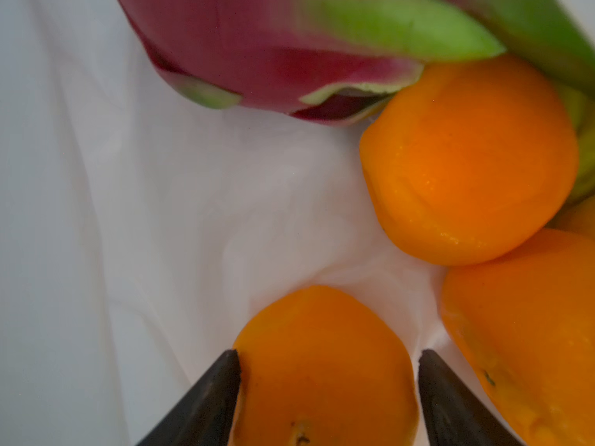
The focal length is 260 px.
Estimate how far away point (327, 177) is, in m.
0.133
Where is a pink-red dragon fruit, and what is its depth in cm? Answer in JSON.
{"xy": [309, 54], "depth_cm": 7.4}
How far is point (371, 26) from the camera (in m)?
0.062
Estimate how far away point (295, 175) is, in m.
0.134
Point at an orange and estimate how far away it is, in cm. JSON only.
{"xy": [327, 400], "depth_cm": 8.4}
